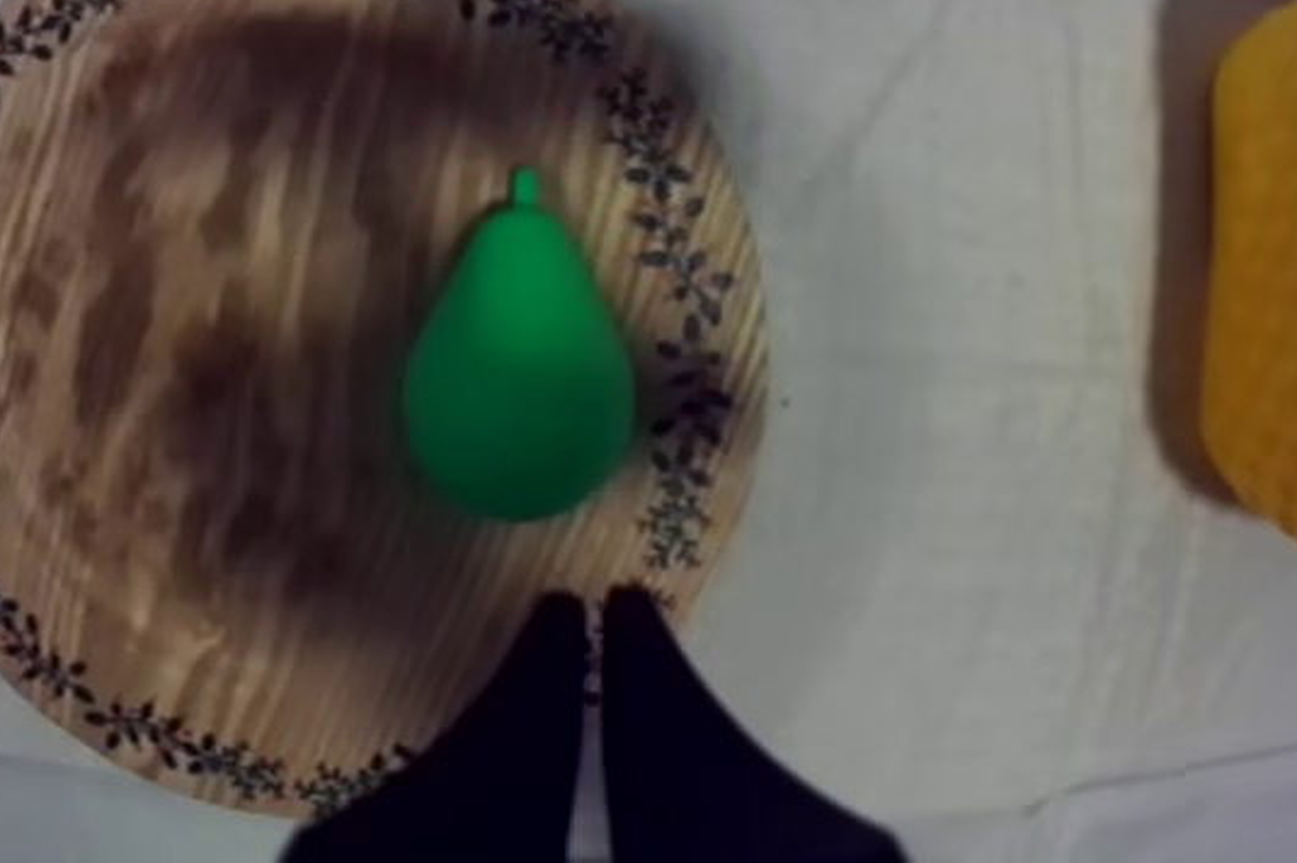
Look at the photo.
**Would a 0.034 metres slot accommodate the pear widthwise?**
no

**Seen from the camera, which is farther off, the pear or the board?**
board

